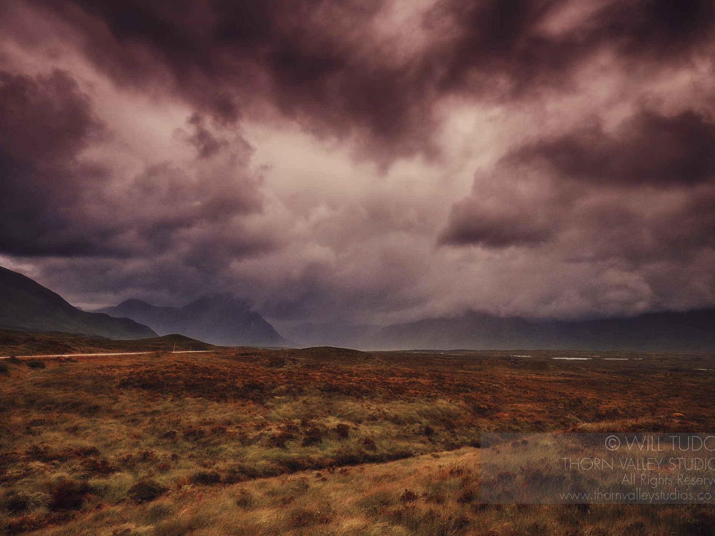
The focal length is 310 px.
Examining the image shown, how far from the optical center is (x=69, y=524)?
9807mm

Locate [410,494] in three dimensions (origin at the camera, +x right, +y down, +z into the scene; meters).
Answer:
(1.81, 7.84, 10.70)

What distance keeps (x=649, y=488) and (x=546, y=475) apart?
2736 mm

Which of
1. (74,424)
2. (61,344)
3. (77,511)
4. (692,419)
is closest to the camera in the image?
(77,511)

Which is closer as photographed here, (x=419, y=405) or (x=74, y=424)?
(x=74, y=424)

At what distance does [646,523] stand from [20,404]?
1291 inches

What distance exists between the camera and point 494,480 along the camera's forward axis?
1117 cm

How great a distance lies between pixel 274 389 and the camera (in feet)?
98.6

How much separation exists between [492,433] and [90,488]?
24368 mm

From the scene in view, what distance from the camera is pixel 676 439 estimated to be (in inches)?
631

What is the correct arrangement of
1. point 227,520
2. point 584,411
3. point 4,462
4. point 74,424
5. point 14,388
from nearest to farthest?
point 227,520, point 4,462, point 74,424, point 14,388, point 584,411

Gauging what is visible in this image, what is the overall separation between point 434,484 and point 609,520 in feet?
17.6

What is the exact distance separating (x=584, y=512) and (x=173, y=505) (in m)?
12.9

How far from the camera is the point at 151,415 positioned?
70.8ft

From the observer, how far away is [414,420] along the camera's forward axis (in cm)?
2532

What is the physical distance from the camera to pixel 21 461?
13881 millimetres

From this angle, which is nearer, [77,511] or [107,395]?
[77,511]

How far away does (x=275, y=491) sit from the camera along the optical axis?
41.7 feet

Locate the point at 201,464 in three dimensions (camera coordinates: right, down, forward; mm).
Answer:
(-8126, 10306, 15962)

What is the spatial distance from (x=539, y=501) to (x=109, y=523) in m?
13.4

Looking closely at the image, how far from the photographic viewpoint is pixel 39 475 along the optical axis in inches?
507

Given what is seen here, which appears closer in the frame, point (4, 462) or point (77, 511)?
point (77, 511)

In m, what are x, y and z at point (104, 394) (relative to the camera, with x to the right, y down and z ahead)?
(-20.04, 10.18, 24.19)
